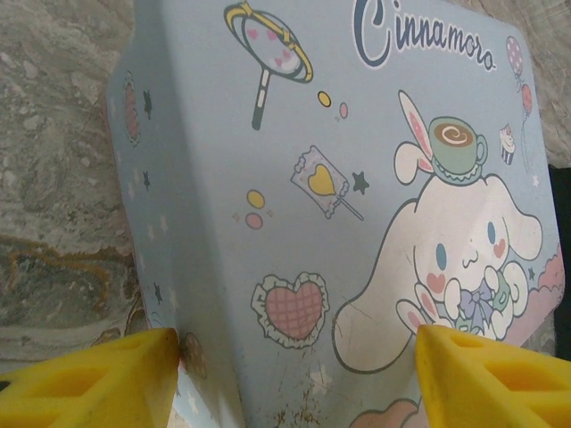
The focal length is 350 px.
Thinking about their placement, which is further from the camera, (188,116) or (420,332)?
(420,332)

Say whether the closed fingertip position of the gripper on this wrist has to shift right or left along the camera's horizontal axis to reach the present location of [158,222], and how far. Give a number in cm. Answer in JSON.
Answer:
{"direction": "left", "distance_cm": 3.5}

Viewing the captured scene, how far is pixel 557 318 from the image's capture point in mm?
346

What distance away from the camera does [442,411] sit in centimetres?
7.7

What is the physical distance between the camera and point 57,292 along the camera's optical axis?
0.109m

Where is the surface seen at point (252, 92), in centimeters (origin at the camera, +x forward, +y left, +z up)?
(7.4, 0.8, 2.6)

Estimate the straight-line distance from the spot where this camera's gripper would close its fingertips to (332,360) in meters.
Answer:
0.018

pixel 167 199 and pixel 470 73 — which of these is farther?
pixel 470 73

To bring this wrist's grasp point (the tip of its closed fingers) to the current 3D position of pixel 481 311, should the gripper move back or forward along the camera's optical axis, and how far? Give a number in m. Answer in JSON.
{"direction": "forward", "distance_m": 0.025}

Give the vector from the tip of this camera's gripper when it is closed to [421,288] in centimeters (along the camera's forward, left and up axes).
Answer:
(0.6, -3.6, 1.4)

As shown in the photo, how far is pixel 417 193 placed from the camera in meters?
0.101

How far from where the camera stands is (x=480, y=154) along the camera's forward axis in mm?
125

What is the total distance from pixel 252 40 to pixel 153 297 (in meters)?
0.079

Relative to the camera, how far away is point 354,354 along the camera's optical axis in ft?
0.268

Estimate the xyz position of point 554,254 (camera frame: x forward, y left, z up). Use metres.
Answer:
(0.159, -0.122, -0.018)

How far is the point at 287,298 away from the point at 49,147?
0.309 feet

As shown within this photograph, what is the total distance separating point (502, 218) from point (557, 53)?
0.447 meters

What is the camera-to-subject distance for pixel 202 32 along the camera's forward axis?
0.069m

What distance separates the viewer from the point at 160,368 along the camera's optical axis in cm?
8.2

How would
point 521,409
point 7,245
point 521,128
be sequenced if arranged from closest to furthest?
1. point 521,409
2. point 7,245
3. point 521,128

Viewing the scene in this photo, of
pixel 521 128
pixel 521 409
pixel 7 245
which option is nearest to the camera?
pixel 521 409

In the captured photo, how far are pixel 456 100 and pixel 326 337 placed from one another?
0.301 ft

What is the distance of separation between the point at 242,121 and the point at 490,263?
0.338ft

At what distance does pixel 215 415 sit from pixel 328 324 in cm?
3.4

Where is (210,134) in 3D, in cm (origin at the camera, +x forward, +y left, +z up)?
(6.8, 1.5, 1.6)

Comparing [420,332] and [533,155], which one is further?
[533,155]

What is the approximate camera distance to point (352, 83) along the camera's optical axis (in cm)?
9.1
